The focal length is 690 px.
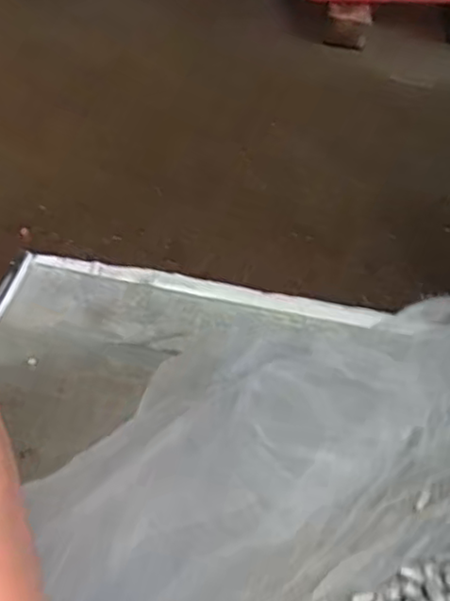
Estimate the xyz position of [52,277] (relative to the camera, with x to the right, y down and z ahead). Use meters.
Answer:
(-0.156, -0.021, 0.632)

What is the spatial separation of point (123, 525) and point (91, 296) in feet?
0.791

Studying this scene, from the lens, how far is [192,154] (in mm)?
1054

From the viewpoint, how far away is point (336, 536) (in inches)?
17.81

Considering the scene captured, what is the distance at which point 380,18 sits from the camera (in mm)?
1325

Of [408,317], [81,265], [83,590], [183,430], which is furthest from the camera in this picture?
[81,265]

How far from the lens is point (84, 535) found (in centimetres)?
42.8

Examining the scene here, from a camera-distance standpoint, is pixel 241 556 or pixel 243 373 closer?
pixel 241 556

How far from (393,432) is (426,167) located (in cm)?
67.6

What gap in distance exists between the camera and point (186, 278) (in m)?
0.640

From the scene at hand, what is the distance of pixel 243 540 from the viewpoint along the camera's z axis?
0.441 metres

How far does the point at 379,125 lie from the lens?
1.092m

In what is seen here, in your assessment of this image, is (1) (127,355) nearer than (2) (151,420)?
No

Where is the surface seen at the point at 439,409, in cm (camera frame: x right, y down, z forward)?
(16.4, 8.4, 52.7)

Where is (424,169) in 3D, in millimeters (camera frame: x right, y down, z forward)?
(309, -204, 1057)

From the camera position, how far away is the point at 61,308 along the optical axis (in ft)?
2.006

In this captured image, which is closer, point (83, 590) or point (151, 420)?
point (83, 590)

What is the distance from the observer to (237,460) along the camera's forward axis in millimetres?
461

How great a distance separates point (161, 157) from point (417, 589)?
79.4cm

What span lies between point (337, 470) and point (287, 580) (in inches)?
2.94

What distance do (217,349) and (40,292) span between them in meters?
0.171

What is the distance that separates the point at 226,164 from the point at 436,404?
2.012ft

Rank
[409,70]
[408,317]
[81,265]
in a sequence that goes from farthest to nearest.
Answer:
1. [409,70]
2. [81,265]
3. [408,317]
